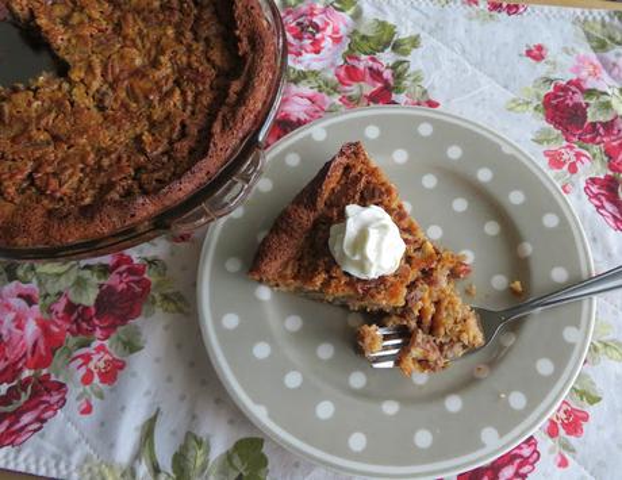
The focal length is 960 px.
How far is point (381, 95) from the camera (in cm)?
58.0
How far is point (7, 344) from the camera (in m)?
0.517
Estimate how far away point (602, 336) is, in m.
0.511
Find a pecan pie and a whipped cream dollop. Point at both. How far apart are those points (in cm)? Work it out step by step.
Pecan pie: at (384, 294), depth ≈ 49.3 cm
Whipped cream dollop: at (367, 242), depth ≈ 48.2 cm
Gap across the image ≈ 2.8 cm
Depth gap = 49.3 - 48.2 = 1.1 cm
Total distance = √(gap across the image² + depth gap²) = √(2.8² + 1.1²) = 3.0 cm
